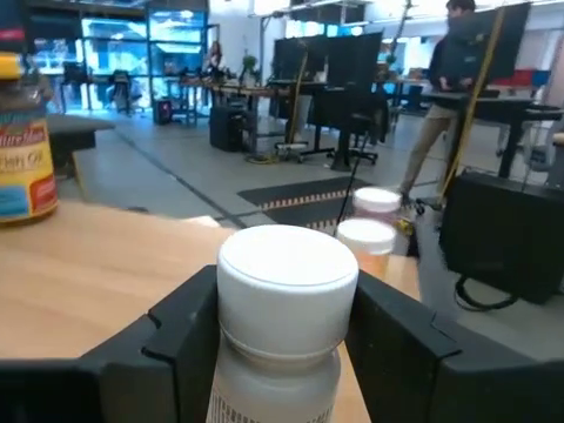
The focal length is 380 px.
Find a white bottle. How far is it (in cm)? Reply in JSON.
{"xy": [288, 268], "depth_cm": 8.5}
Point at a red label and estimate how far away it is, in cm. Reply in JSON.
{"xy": [42, 187], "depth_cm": 32.8}
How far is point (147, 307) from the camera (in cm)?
22.9
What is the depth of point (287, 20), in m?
5.467
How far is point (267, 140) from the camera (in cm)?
518.6
